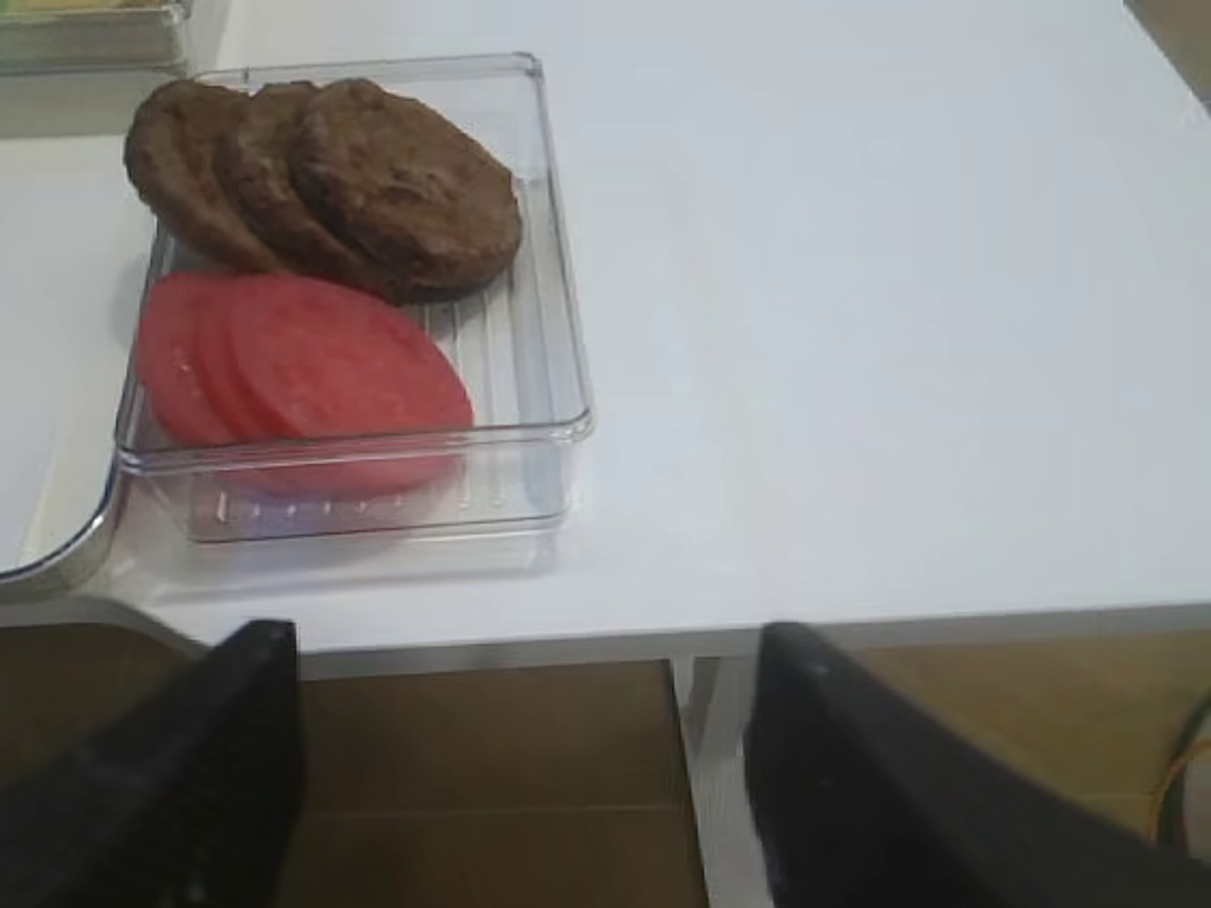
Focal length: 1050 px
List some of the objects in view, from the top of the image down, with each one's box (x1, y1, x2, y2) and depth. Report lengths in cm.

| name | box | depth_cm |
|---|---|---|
| clear container | [116, 54, 593, 543] | 37.8 |
| brown cooked patty | [125, 79, 283, 270] | 34.5 |
| brown cooked patty | [290, 79, 522, 294] | 37.1 |
| brown cooked patty | [215, 82, 406, 301] | 34.7 |
| red raw patty | [135, 273, 236, 446] | 31.3 |
| red raw patty | [225, 275, 472, 494] | 31.9 |
| red raw patty | [195, 285, 288, 442] | 29.9 |

